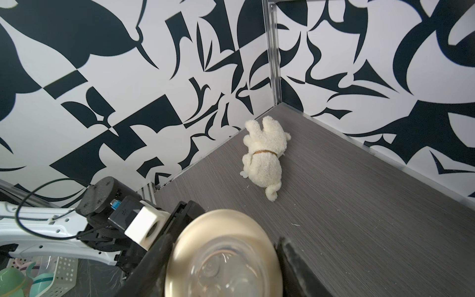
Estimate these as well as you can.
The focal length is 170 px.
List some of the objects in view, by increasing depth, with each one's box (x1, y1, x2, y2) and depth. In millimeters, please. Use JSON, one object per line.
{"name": "white plush toy", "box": [240, 116, 291, 201], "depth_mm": 515}
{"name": "white plastic basket", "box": [7, 257, 78, 297], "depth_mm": 538}

